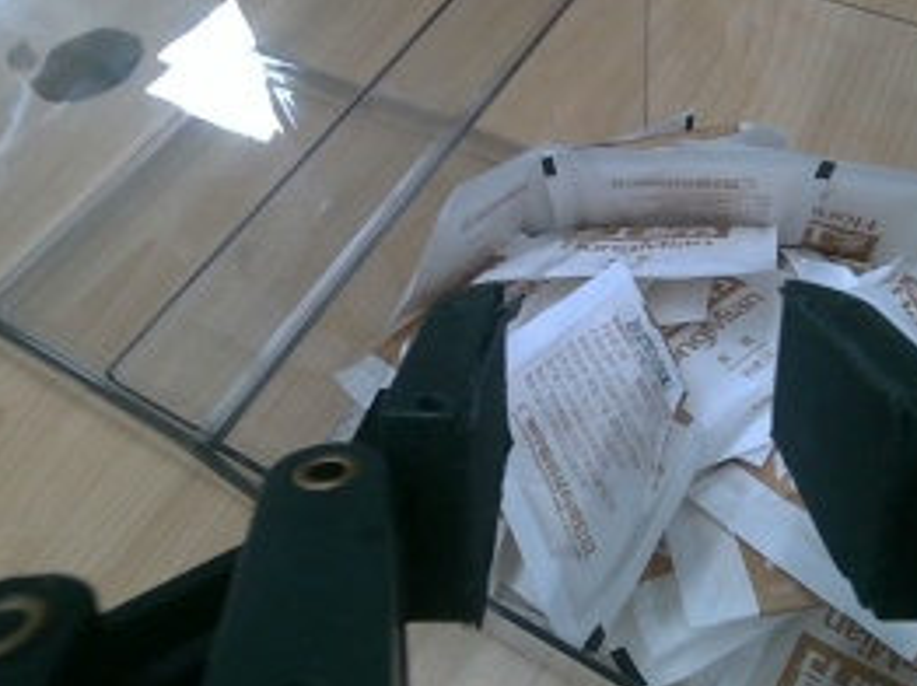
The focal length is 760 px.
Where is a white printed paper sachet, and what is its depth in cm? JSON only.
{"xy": [603, 463], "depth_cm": 14.9}
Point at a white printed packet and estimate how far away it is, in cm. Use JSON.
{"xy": [705, 250], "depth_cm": 18.0}
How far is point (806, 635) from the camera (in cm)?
15.6
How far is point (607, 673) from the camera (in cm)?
13.4
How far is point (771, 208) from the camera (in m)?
0.193
